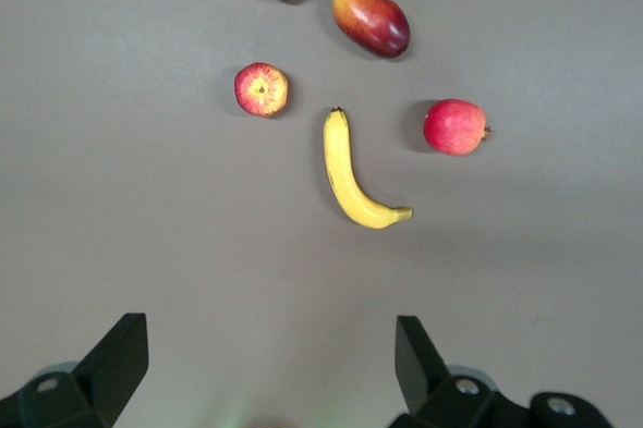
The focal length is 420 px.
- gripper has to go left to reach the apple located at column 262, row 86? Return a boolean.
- True
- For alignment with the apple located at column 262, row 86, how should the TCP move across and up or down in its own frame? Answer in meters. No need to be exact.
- 0.04 meters left; 0.15 meters up.
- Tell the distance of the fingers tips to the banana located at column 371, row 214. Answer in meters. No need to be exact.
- 0.45 meters.
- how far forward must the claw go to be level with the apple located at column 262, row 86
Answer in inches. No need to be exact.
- 16 inches.
